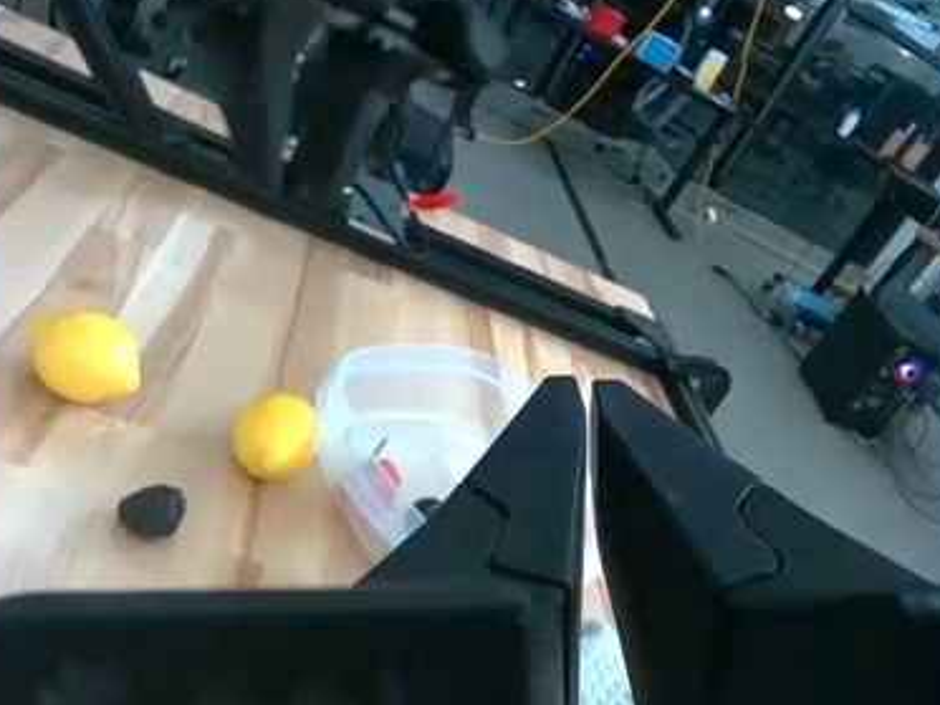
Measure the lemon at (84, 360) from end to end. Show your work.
Real size: about 4.4 cm
Endpoints: (81, 311), (88, 402)
Size in pixels = sqrt((88 - 81)^2 + (402 - 311)^2) = 91 px
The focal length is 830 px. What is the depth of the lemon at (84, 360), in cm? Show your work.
Distance from the camera = focal length * real size / size in pixels = 830 * 4.4 / 91 = 40.1 cm
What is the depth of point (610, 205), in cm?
457.7
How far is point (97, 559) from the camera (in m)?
0.34
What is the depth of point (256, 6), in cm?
28.5
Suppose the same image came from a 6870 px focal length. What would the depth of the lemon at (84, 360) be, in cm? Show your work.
Distance from the camera = focal length * real size / size in pixels = 6870 * 4.4 / 91 = 332.2 cm
